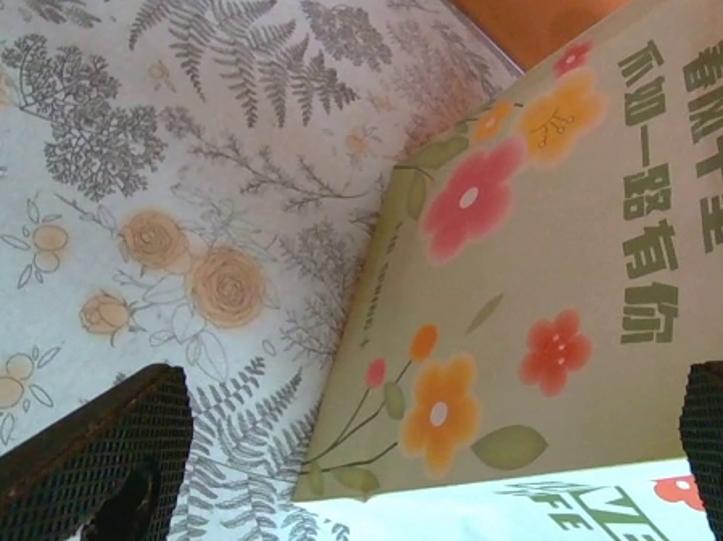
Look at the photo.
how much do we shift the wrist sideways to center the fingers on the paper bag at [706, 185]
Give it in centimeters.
Right by 8 cm

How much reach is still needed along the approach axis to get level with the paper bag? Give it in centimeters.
10 cm

